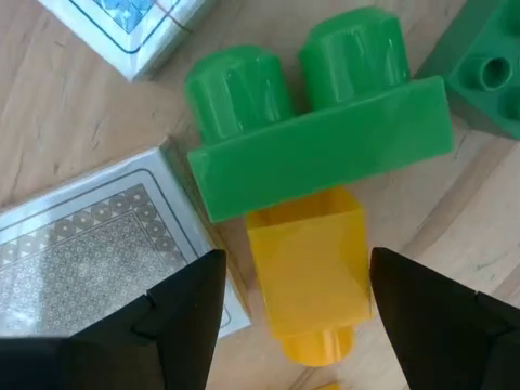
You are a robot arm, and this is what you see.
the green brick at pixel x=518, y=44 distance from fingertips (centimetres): 8.0
